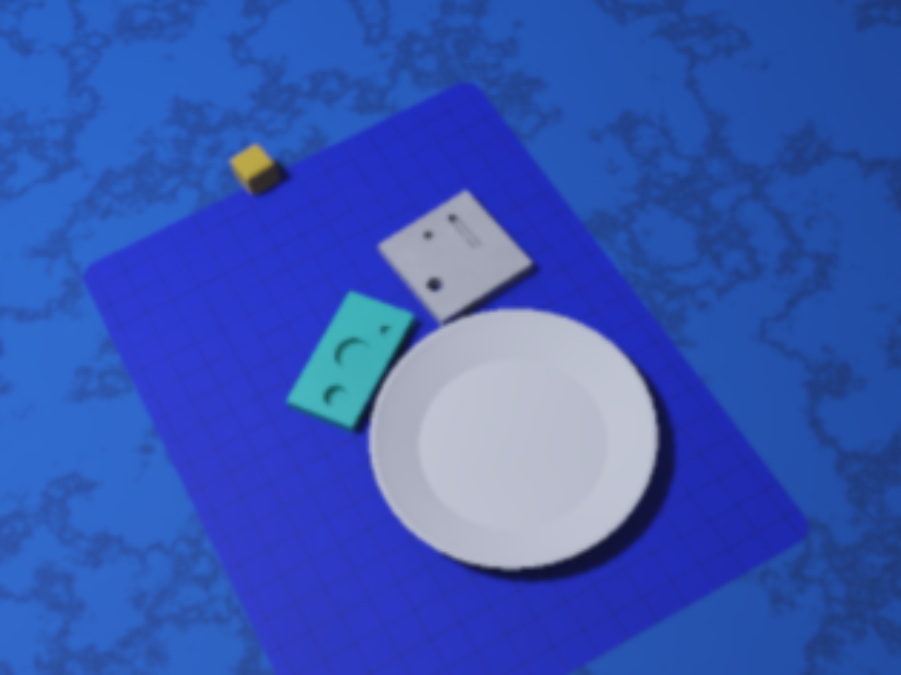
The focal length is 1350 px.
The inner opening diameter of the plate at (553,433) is 14.6 cm.
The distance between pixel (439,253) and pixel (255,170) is 12.5 cm.
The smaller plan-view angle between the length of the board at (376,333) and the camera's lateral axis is 65°.
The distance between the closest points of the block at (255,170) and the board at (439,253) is 8.5 cm.
